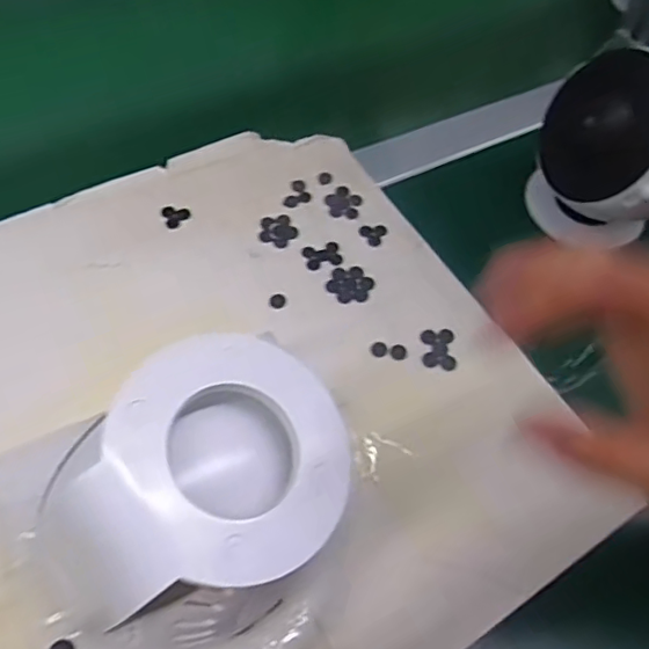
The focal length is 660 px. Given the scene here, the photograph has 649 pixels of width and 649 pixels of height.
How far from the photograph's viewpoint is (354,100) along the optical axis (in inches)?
56.22

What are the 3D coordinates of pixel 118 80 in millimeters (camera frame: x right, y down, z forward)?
(-345, -411, 1112)

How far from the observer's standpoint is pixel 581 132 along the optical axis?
0.403 metres

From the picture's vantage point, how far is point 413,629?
307mm

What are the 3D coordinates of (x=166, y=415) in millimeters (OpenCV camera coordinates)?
(-52, 30, 227)

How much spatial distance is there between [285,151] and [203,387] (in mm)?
285

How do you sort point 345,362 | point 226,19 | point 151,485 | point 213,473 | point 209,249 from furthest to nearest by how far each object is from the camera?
1. point 226,19
2. point 209,249
3. point 345,362
4. point 213,473
5. point 151,485

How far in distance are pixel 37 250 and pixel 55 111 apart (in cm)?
78.6

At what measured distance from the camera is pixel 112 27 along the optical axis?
1.078 metres

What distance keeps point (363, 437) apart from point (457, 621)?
0.103 m

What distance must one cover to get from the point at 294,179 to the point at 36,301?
0.187 metres

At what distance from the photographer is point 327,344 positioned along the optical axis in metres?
0.397

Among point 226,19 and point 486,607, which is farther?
point 226,19

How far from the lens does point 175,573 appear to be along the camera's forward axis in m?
0.209

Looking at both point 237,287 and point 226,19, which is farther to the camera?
point 226,19

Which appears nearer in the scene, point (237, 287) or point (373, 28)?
point (237, 287)

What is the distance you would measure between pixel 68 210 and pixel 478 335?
27.3cm

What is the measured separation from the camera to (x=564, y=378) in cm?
39.0

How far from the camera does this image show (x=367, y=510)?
1.133ft

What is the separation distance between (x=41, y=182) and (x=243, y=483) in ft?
3.370

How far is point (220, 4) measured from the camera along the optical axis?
131.4 centimetres

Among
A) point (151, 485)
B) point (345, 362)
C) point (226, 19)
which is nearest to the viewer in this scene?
point (151, 485)

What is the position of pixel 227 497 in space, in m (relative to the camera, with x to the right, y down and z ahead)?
(-0.033, 0.060, 0.237)
